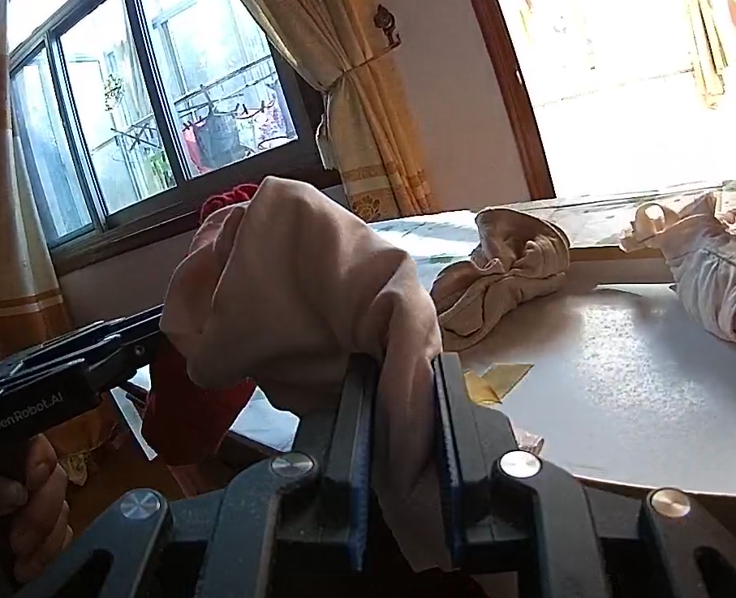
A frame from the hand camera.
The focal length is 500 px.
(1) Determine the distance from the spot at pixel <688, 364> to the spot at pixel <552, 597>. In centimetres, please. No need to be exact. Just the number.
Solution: 24
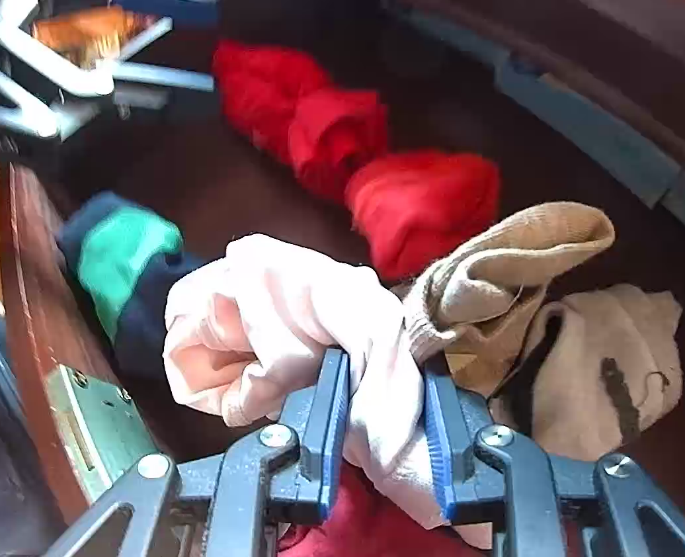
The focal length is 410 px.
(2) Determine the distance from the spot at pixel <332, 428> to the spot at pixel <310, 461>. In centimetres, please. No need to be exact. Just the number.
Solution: 1
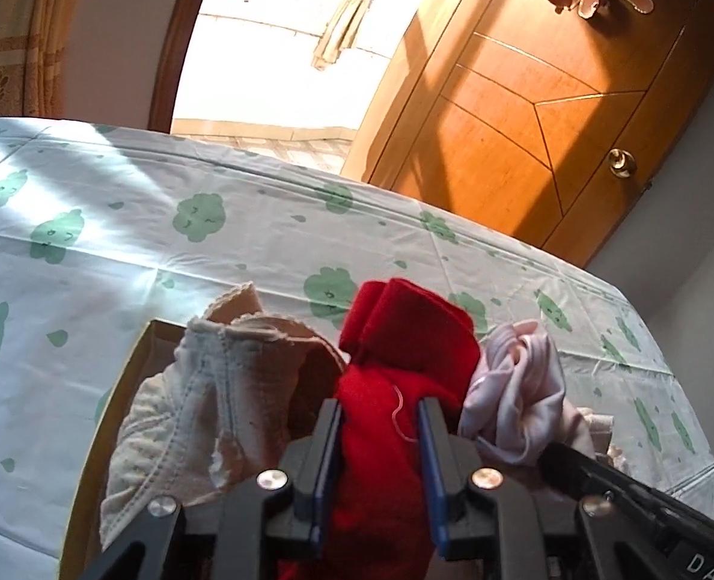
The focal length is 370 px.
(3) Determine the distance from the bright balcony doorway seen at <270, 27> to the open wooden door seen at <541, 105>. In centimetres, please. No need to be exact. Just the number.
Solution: 190
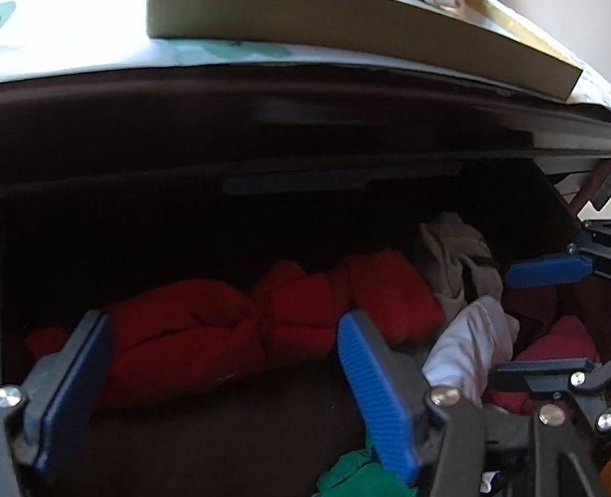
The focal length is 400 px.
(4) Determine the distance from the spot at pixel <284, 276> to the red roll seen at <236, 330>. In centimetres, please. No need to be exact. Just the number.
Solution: 4
